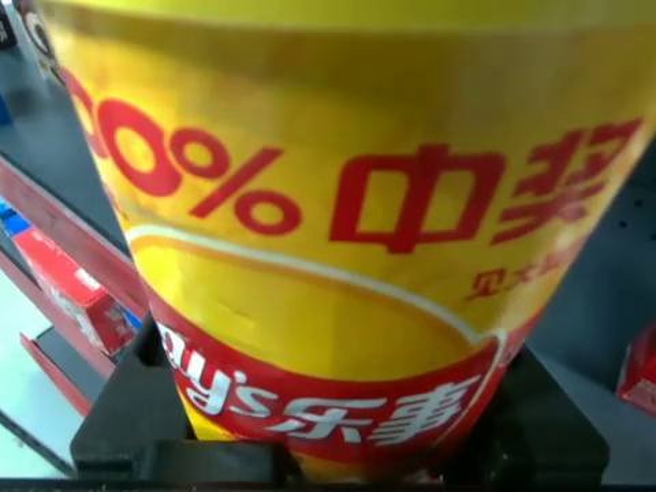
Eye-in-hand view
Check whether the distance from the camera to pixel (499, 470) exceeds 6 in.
no

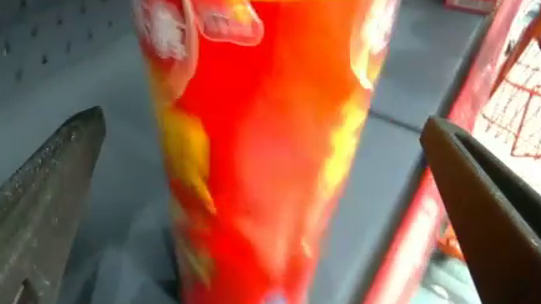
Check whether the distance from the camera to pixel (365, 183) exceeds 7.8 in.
yes

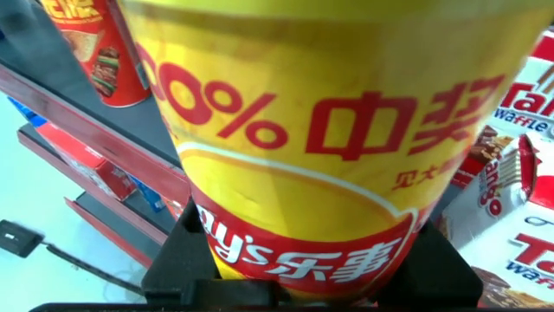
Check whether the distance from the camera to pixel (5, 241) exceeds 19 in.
yes

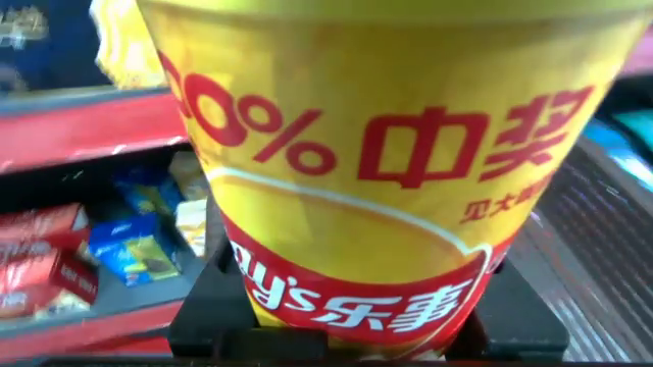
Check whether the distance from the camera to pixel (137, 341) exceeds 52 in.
no

